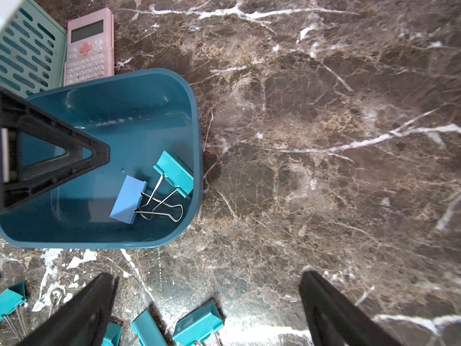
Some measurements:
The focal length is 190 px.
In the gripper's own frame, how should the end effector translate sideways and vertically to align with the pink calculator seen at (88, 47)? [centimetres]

18.0 cm to the left, 11.6 cm up.

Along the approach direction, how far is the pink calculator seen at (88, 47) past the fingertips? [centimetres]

28.1 cm.

